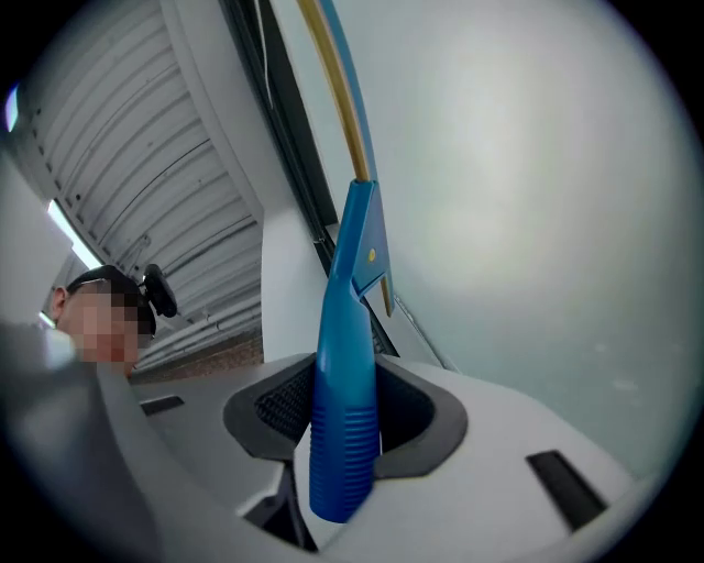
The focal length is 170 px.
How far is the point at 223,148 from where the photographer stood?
74.7 centimetres

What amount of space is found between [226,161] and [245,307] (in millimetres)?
1306

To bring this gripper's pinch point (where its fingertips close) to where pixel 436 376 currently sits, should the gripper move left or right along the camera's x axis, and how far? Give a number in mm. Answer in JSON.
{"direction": "right", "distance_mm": 44}

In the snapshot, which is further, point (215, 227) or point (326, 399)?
point (215, 227)

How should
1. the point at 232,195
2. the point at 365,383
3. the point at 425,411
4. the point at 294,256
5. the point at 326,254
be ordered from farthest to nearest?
the point at 232,195 > the point at 294,256 > the point at 326,254 > the point at 365,383 > the point at 425,411

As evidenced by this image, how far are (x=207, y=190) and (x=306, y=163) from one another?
127.0 centimetres

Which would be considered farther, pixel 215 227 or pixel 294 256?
pixel 215 227

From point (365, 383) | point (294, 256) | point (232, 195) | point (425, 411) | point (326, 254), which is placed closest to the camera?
point (425, 411)

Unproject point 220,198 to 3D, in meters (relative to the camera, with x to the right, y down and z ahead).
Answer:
(-1.087, -0.678, 1.105)

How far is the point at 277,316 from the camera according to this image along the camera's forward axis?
1.573 feet

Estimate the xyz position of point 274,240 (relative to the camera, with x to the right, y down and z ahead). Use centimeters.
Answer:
(-37.3, -19.2, 76.8)

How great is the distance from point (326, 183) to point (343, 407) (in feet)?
1.78

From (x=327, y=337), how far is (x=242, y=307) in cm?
179.4

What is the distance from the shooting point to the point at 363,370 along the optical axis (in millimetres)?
76

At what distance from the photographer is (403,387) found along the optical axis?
61 millimetres

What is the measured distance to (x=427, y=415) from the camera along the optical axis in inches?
1.84

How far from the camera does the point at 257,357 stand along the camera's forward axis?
156.3 cm

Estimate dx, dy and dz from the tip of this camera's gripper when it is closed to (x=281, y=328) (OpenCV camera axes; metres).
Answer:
(-0.193, 0.090, 0.344)

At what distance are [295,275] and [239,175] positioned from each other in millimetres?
965

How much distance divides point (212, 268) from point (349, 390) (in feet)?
6.69

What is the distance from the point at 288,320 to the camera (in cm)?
46.3

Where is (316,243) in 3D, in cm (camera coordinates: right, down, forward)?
(-12.1, -12.8, 58.2)

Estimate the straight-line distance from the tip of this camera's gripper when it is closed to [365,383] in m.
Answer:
0.04

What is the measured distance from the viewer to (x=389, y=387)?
0.07 m

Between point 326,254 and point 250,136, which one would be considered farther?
point 250,136

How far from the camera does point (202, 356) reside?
163.3 centimetres

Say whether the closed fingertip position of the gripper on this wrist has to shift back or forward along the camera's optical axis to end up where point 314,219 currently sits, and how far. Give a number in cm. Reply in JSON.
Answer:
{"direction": "forward", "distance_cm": 38.6}
